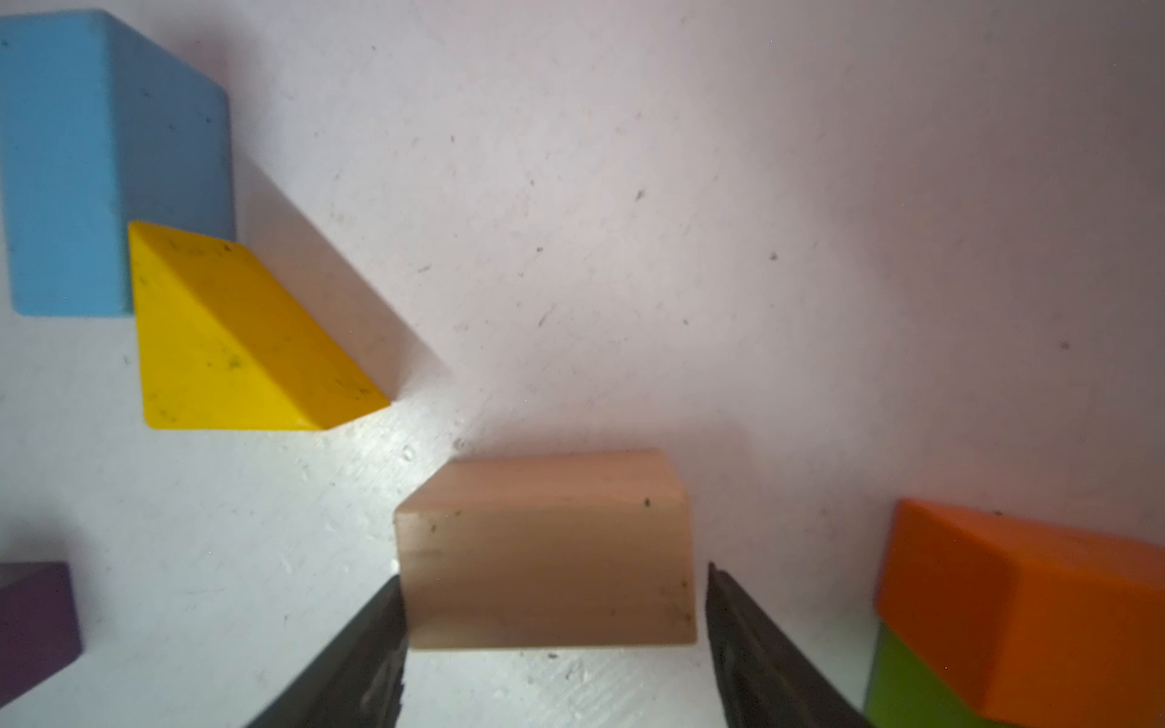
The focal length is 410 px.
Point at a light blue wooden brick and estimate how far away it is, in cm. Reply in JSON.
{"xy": [115, 122], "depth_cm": 8.7}
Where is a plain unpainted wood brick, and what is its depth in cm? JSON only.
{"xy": [543, 547], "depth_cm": 8.0}
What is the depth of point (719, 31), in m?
0.099
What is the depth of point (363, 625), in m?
0.073
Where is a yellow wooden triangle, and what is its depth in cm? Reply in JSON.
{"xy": [244, 365], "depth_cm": 8.7}
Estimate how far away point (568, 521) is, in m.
0.079
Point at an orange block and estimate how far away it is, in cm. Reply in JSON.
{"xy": [1025, 608], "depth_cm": 7.5}
